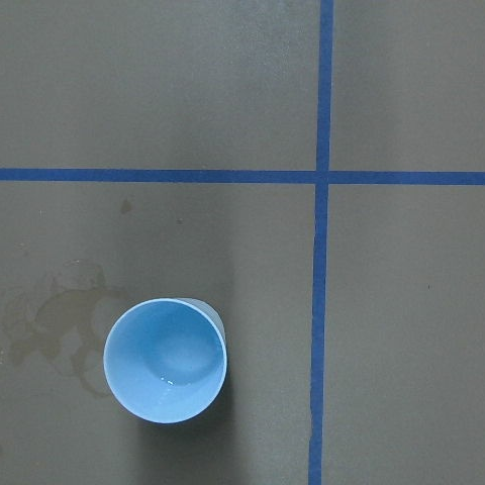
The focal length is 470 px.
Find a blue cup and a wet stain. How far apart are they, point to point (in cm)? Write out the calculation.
Blue cup: pixel (165, 354), depth ≈ 36.3 cm
Wet stain: pixel (51, 317), depth ≈ 38.0 cm
Difference in the image plane ≈ 9.9 cm
Depth difference = 38.0 - 36.3 = 1.7 cm
Total distance = √(difference in the image plane² + depth difference²) = √(9.9² + 1.7²) = 10.0 cm
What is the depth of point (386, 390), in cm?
36.1
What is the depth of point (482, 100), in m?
0.35
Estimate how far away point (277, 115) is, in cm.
36.6
